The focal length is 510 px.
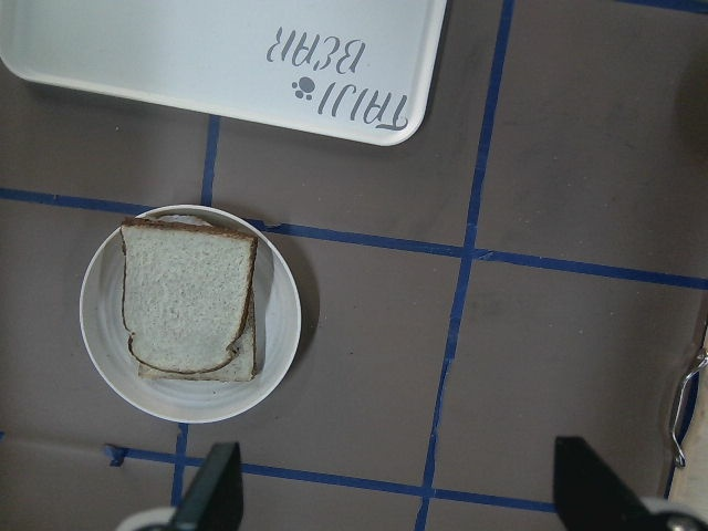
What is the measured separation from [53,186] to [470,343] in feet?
1.364

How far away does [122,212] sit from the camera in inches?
18.72

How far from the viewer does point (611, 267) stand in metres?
0.473

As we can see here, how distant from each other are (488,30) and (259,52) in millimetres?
202

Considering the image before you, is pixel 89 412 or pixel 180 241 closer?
pixel 180 241

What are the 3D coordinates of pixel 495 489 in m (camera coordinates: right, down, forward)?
(0.132, 0.224, 0.502)

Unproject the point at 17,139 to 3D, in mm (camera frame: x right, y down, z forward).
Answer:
(-315, -112, 467)

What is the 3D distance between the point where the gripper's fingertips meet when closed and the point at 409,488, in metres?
0.383

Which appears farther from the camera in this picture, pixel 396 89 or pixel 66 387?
pixel 66 387

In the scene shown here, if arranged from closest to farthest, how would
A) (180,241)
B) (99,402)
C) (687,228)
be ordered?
(180,241)
(687,228)
(99,402)

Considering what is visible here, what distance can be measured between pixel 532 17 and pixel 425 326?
0.957 feet

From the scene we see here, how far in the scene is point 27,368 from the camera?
49.5cm

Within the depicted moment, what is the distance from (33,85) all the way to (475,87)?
397 millimetres

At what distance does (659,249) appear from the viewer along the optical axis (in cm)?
47.0

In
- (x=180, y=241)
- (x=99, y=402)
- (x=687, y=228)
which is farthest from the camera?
(x=99, y=402)

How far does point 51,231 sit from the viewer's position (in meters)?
0.478

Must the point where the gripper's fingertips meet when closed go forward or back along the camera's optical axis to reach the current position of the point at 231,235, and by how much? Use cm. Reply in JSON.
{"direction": "forward", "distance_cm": 27.2}

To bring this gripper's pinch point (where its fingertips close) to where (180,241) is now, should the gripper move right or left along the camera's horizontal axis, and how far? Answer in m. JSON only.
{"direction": "left", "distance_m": 0.161}

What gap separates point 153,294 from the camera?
44.5 cm

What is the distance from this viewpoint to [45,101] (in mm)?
462

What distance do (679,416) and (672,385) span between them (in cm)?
3.2

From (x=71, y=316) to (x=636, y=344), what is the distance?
538 mm

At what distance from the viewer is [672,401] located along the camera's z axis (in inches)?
19.23

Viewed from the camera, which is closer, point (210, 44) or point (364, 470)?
point (210, 44)

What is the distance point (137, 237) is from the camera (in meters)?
0.426

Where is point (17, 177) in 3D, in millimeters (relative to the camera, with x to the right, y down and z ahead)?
(-318, -78, 471)

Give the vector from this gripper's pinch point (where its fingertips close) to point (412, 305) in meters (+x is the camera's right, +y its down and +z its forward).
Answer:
(0.038, -0.019, 0.321)
